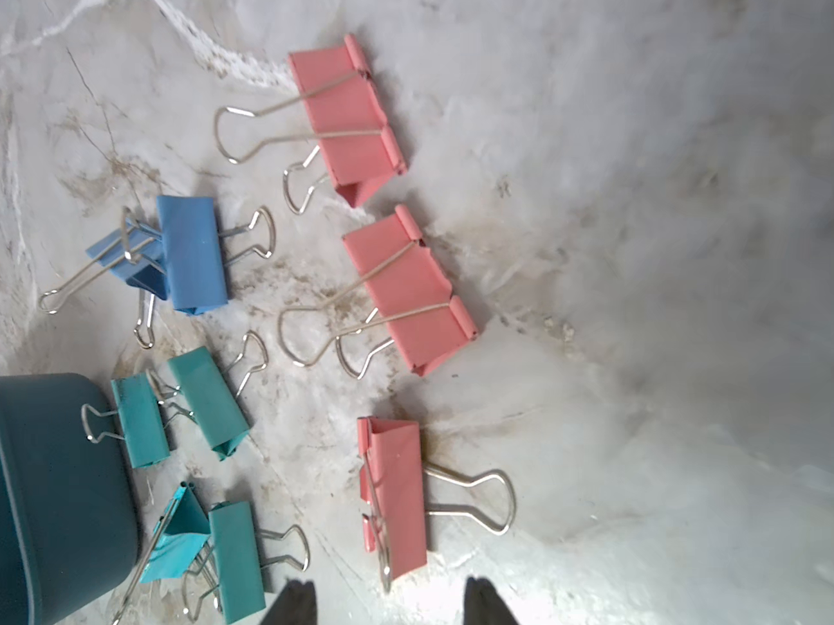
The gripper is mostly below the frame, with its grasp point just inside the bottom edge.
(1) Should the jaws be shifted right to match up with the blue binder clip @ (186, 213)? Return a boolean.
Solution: false
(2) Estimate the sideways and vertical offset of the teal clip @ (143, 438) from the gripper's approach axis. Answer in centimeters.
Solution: 14.6 left and 6.7 down
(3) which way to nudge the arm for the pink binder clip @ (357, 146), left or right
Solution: left
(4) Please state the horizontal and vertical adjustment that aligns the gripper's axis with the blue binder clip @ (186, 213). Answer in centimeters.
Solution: 9.9 left and 5.2 up
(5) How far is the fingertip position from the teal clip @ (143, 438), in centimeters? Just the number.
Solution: 21.5
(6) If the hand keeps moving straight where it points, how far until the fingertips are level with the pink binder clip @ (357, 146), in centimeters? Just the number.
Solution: 10.2
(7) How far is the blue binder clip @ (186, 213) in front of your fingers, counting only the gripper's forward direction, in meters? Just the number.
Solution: 0.150
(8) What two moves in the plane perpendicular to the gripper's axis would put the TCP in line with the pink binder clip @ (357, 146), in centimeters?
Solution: 1.3 left and 8.1 up
